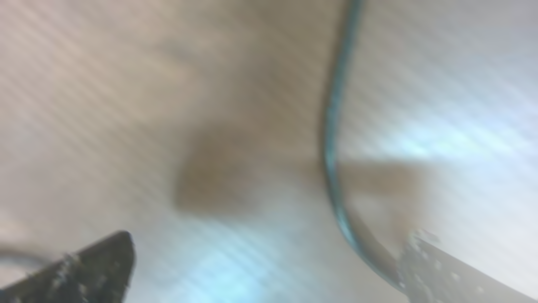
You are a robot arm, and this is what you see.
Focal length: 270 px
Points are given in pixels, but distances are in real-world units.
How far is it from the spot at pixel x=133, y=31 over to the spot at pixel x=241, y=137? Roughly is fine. 2 in
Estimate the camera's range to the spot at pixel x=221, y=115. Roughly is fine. 4 in
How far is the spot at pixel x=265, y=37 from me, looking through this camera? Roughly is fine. 4 in
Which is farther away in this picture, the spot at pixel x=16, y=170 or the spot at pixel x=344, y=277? the spot at pixel x=16, y=170
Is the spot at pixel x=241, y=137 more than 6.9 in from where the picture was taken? no
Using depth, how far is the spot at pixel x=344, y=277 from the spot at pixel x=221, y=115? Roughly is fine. 3 in
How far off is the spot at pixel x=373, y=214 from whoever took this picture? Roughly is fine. 4 in
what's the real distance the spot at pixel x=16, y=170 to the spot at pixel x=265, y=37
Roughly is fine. 5 in
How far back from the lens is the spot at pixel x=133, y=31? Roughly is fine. 4 in
